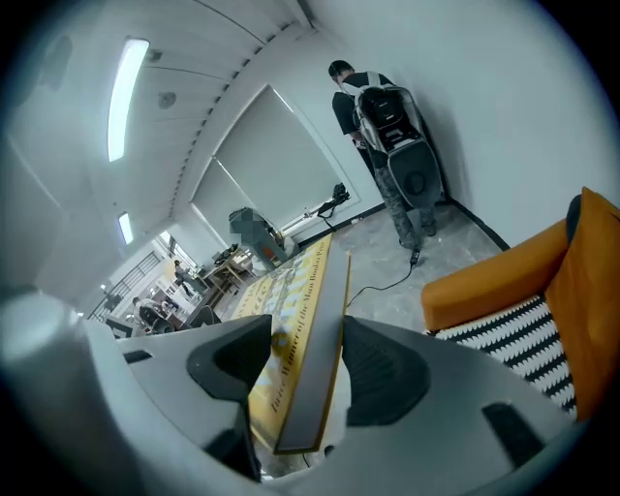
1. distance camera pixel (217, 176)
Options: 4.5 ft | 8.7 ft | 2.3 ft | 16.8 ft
8.7 ft
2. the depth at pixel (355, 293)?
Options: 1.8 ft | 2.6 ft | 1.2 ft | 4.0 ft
4.0 ft
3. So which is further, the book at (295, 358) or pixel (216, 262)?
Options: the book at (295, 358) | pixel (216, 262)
pixel (216, 262)
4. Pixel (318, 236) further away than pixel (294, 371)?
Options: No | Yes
Yes
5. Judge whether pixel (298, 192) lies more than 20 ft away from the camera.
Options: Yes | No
No
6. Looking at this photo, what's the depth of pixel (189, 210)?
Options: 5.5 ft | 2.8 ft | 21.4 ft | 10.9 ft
10.9 ft
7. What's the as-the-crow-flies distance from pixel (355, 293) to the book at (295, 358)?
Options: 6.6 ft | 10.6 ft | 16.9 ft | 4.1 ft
4.1 ft
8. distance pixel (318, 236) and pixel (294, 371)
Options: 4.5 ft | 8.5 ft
8.5 ft
